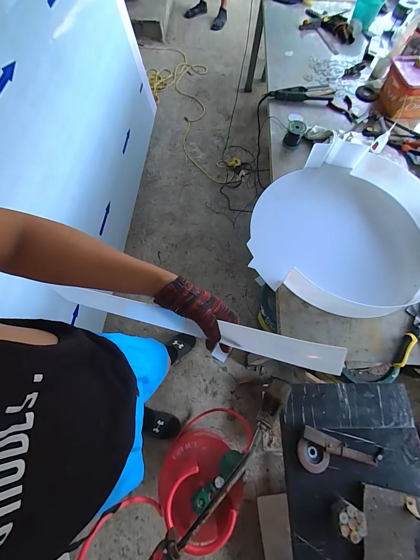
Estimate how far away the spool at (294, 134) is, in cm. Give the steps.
Edges: (300, 120), (288, 148)
Actual size ~ 11.5 cm
Apparent size = sqrt((300 - 288)**2 + (148 - 120)**2) = 30 px
Focal length ~ 260 px
Distance from the camera = focal length * actual size / apparent size = 260 * 11.5 / 30 = 99.7 cm
